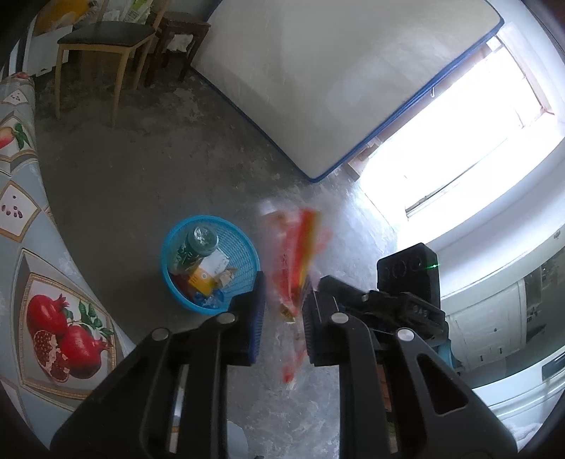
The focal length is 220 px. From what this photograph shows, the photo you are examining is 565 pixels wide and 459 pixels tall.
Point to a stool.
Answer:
(183,24)

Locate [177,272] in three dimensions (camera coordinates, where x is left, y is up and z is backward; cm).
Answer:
(27.5, -12.4, -50.4)

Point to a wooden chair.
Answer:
(102, 49)

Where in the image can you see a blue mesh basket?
[244,247]

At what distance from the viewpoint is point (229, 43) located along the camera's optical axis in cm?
102.1

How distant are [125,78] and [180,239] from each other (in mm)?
1194

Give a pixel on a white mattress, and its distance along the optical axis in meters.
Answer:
[335,77], 0.944 meters

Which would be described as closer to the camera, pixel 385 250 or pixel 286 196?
pixel 286 196

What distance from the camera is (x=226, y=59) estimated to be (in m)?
1.095

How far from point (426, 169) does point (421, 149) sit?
24.2 centimetres

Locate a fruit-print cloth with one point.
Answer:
(21, 247)

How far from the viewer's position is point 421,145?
74.45 inches

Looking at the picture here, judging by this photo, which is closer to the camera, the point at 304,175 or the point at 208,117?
the point at 208,117

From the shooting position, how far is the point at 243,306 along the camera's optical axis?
0.090 metres

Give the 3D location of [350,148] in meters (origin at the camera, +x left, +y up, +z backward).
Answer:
(-0.375, 0.434, -1.135)

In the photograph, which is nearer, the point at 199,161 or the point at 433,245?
the point at 199,161

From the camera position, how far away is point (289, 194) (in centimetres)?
113.8

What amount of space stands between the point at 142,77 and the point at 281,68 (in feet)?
2.793

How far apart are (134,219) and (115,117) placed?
21.20 inches

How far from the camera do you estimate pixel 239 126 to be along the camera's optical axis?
1.186m

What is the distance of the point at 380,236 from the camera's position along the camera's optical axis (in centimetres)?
155.5

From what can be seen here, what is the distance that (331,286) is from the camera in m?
0.178
